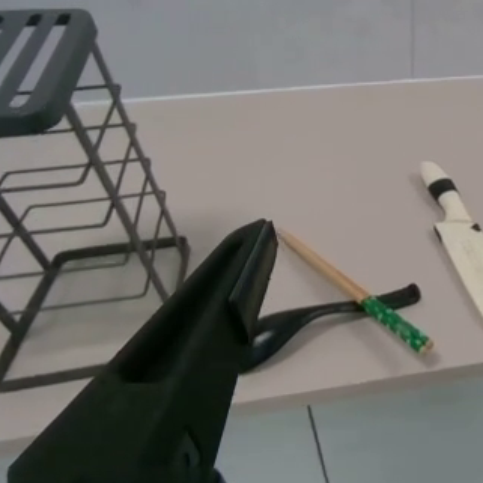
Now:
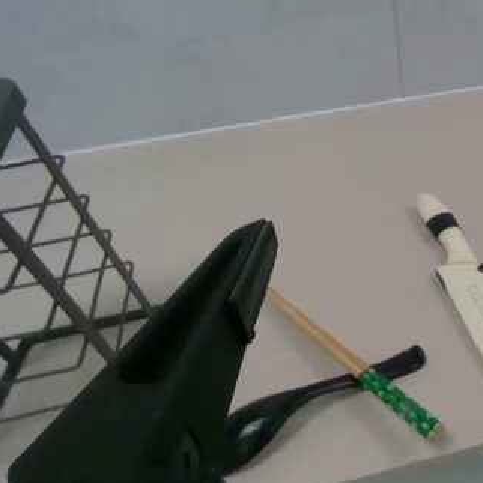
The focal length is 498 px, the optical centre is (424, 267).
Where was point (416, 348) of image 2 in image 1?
[412, 286]
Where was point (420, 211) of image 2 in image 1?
[423, 176]
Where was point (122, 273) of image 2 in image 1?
[158, 199]
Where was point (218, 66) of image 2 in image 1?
[243, 34]
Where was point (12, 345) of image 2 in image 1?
[49, 259]
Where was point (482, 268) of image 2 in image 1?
[475, 227]
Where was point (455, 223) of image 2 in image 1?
[453, 187]
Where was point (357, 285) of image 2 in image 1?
[362, 233]
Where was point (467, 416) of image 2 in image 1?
[453, 341]
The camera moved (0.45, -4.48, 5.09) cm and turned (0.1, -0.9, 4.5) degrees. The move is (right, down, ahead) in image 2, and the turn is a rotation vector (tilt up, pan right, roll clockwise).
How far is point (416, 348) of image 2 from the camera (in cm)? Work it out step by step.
Match in image 1: (412, 286)
Lens distortion: small
Without the rotation = (412, 286) rotated by (-0.1, 0.9, -4.5) degrees = (421, 287)
Shift in y = 287 - 348 = -61 px
Pixels from centre = 287 - 267 = 20 px
Depth = (focal length * move down - pixels from centre * move ahead) / shift = (498 * (-4.48) - 20 * 5.09) / (-61) = (-2231.04 - 101.8) / (-61) = -2332.84 / (-61) = 38.2 cm
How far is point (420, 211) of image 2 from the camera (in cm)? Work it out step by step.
Match in image 1: (423, 176)
Lens distortion: small
Without the rotation = (423, 176) rotated by (-0.1, 0.9, -4.5) degrees = (424, 177)
Shift in y = 177 - 211 = -34 px
Pixels from centre = 177 - 267 = -90 px
Depth = (focal length * move down - pixels from centre * move ahead) / shift = (498 * (-4.48) - (-90) * 5.09) / (-34) = (-2231.04 - (-458.1)) / (-34) = -1772.94 / (-34) = 52.1 cm
